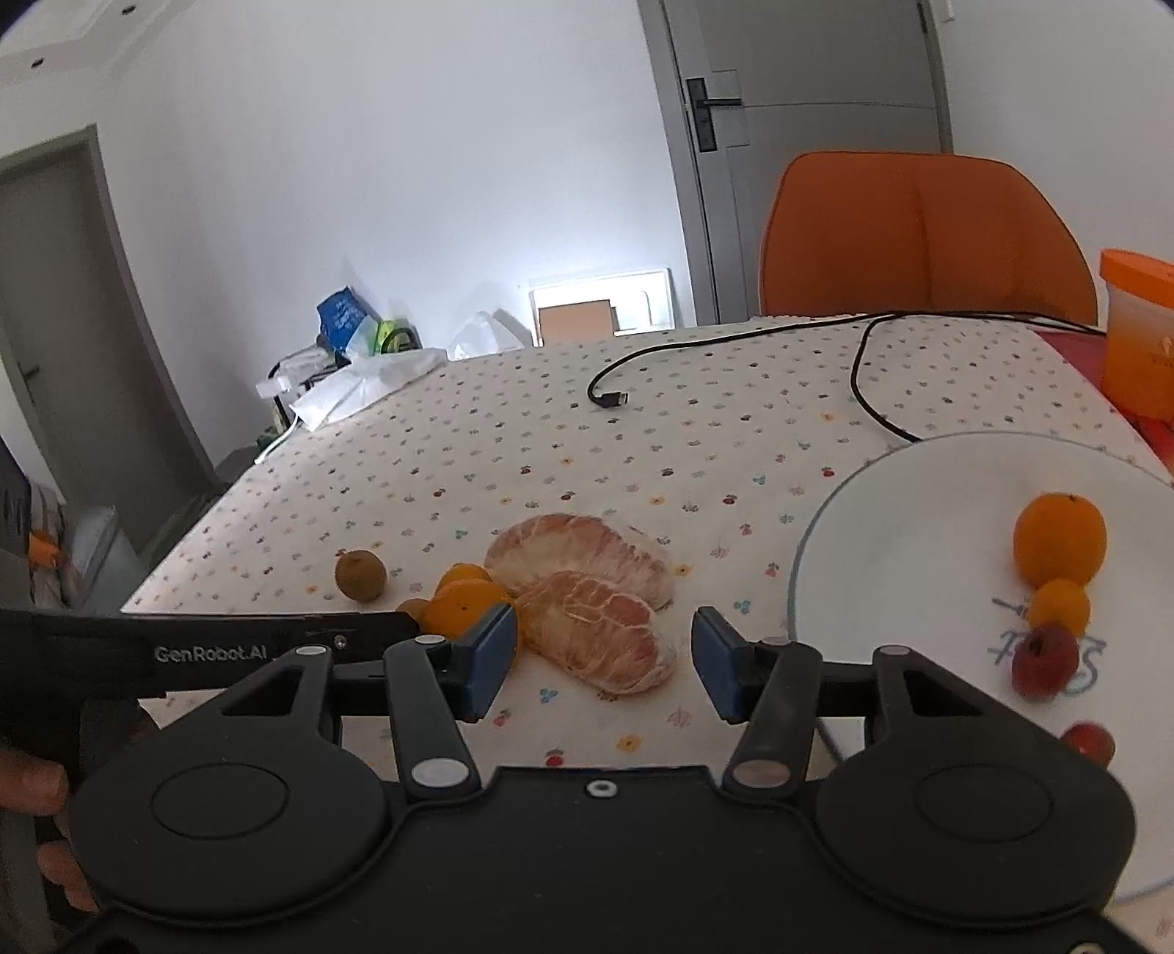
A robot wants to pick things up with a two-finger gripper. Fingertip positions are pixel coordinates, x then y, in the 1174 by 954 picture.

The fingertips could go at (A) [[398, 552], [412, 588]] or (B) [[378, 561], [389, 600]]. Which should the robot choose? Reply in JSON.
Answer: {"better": "B", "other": "slips"}

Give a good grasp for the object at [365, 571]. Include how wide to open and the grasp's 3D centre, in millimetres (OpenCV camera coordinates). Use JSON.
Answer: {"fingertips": [[313, 609], [421, 566]], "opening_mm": 63, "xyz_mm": [-120, 53, 255]}

